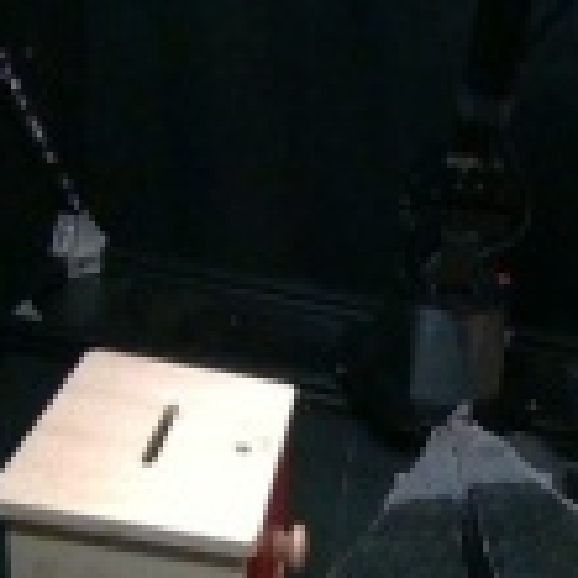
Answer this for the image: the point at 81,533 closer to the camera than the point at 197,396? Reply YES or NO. YES.
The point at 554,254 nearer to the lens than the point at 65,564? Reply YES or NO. NO.
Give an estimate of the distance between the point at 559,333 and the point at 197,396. Roughly 46.1 centimetres.
